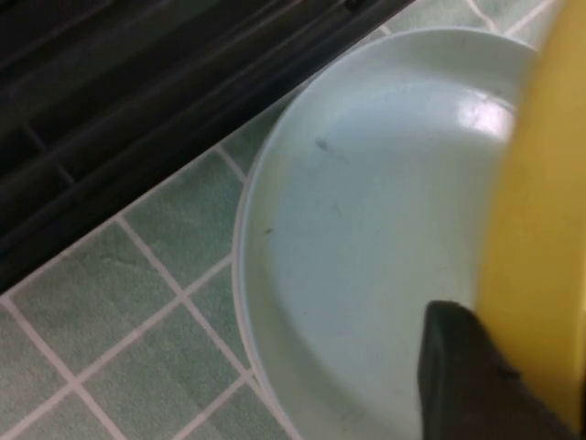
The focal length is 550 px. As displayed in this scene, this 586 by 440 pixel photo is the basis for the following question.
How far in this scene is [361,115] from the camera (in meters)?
0.246

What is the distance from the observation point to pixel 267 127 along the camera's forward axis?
0.791ft

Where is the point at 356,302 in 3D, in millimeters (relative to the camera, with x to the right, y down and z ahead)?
(29, 31, 231)

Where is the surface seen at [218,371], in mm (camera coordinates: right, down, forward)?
(-27, 57, 219)

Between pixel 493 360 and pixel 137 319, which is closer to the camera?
pixel 493 360

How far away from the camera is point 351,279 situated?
0.232 metres

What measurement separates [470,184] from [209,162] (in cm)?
11.7

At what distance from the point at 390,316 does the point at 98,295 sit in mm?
118

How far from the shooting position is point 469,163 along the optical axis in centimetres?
25.3

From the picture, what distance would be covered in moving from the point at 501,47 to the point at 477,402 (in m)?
0.203

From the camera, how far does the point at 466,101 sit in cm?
25.7

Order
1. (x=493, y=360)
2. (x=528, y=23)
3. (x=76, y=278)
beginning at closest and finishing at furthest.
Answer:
1. (x=493, y=360)
2. (x=76, y=278)
3. (x=528, y=23)

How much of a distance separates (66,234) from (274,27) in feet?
0.407

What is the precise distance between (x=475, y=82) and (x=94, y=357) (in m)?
0.201

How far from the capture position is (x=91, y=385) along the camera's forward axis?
0.682 feet

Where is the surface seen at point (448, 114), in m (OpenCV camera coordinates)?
(0.073, -0.052, 0.254)

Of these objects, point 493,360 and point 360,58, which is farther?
point 360,58

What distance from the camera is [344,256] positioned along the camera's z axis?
9.19 inches

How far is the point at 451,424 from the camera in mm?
77

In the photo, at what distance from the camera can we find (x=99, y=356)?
210 mm

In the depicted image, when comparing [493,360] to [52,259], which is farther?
[52,259]

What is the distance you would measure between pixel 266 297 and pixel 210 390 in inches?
1.68

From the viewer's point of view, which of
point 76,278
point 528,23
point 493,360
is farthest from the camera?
point 528,23
